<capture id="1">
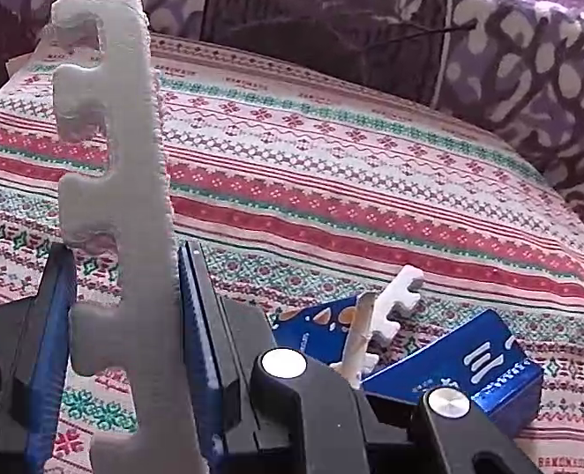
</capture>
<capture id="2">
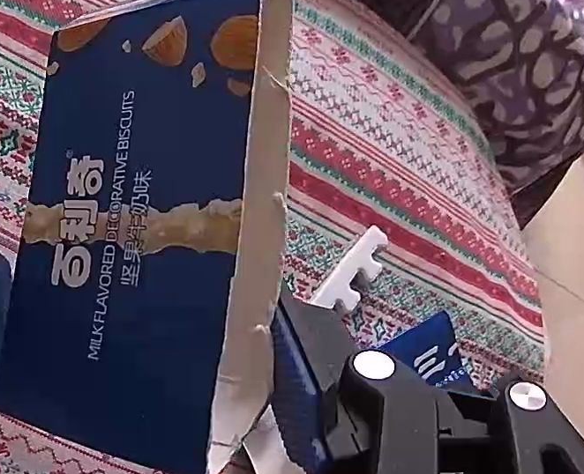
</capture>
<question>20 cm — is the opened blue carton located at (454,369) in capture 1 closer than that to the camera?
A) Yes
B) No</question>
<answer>B) No</answer>
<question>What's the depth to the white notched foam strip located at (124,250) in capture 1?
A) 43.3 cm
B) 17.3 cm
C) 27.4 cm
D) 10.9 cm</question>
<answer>D) 10.9 cm</answer>
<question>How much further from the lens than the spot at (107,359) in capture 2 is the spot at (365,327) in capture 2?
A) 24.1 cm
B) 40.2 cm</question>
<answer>A) 24.1 cm</answer>
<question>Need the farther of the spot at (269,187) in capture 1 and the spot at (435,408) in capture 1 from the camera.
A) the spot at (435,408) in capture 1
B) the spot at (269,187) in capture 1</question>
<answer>B) the spot at (269,187) in capture 1</answer>
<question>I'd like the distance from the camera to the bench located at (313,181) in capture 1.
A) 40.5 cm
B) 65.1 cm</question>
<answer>A) 40.5 cm</answer>
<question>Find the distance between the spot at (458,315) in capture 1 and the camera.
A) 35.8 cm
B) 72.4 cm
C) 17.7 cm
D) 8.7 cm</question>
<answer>A) 35.8 cm</answer>
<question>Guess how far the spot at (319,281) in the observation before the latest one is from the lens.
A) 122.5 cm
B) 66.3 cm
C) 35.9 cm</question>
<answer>C) 35.9 cm</answer>
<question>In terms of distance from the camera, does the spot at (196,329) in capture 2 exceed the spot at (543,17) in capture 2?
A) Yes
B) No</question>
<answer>B) No</answer>
